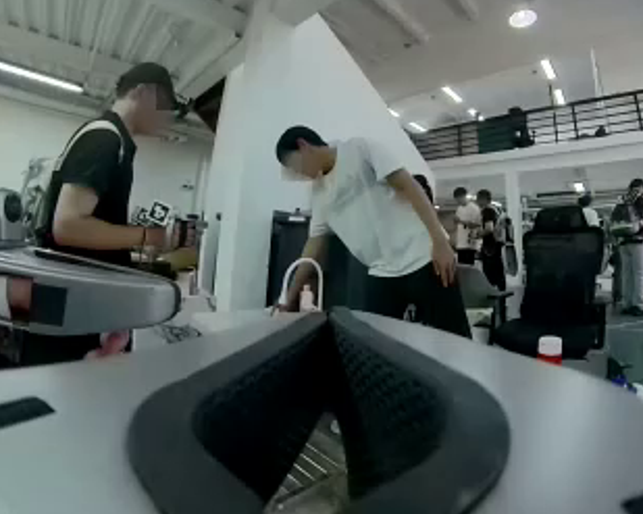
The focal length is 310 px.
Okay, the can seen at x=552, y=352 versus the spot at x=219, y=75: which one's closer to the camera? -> can seen at x=552, y=352
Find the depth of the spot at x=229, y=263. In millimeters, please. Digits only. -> 1731
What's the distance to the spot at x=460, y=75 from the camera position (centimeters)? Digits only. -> 547.0
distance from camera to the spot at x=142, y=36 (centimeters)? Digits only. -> 217.2
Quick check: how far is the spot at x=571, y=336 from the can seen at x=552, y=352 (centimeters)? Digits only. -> 102.2
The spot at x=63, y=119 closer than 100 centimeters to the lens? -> No.
